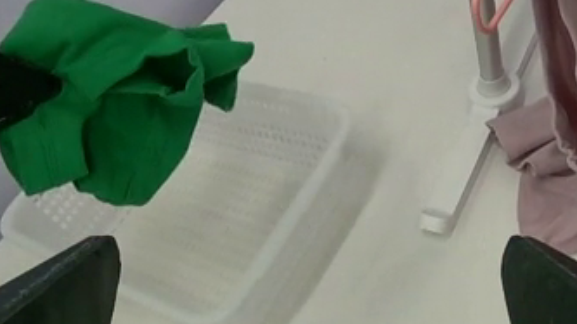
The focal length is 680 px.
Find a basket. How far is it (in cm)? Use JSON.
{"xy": [208, 248], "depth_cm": 75.2}
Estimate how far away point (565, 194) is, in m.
0.624
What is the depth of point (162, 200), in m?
0.830
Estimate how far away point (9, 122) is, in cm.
44.3
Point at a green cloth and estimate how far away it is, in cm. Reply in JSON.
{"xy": [139, 75], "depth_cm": 46.3}
